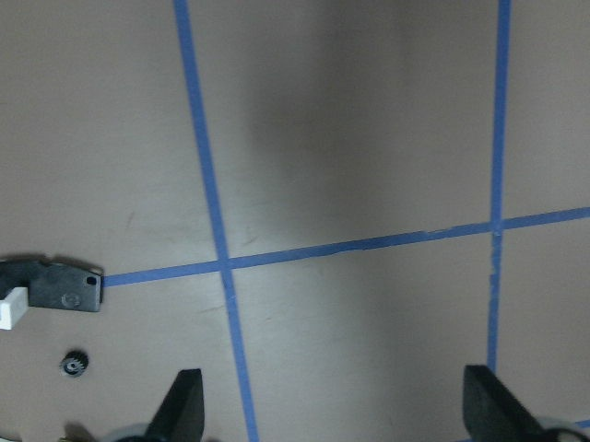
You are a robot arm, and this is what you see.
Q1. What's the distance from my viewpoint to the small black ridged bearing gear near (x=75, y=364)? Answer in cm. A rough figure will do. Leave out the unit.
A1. 38

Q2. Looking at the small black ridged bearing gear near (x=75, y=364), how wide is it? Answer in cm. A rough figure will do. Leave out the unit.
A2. 3

